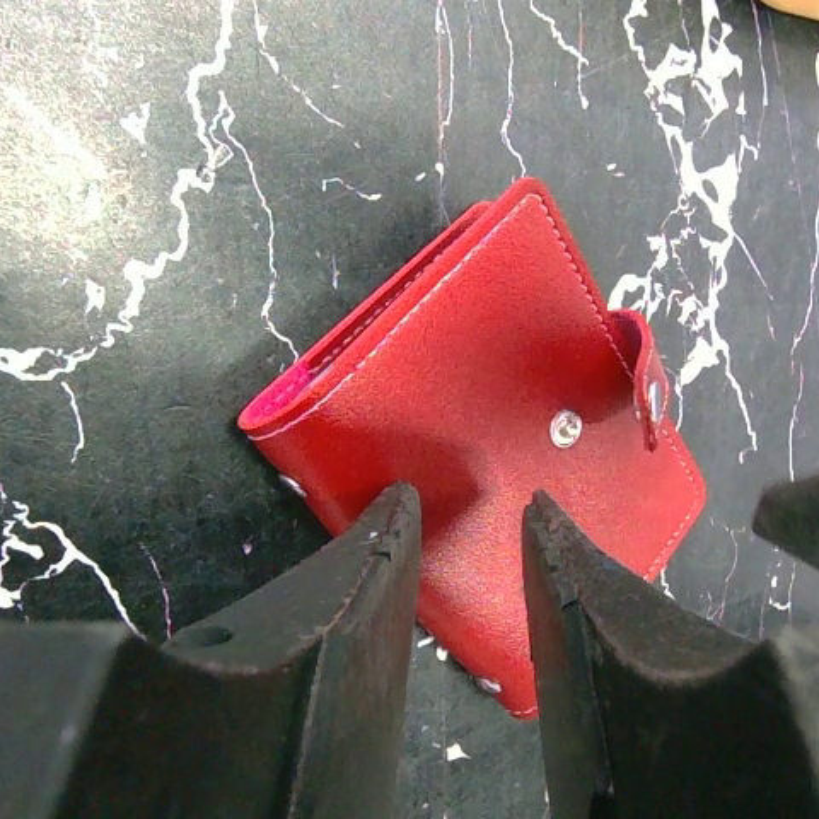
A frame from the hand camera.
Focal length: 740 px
find the forward offset of the red card holder located at (478, 391) from the fingertips along the tool axis
No need to be exact. Reply in plain English.
=> Approx. 0.02 m.
